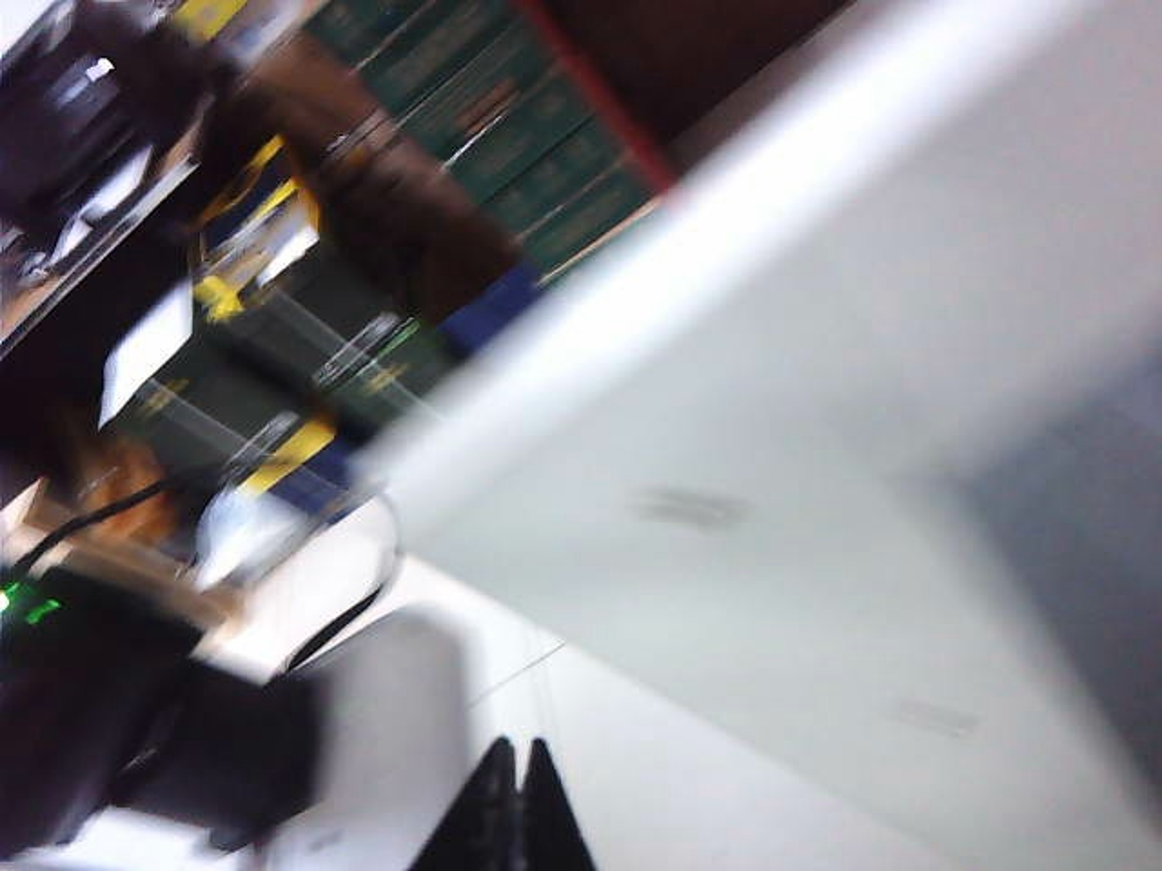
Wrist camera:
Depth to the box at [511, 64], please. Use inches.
Approx. 30.5 in
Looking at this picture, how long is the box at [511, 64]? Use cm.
Approx. 14.8 cm
